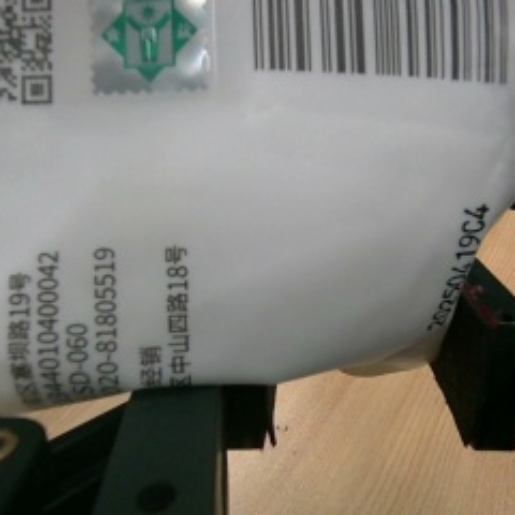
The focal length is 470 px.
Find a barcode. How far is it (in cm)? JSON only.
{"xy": [402, 37], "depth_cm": 6.0}
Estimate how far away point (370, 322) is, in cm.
6.8
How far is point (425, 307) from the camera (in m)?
0.071
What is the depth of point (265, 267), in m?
0.061
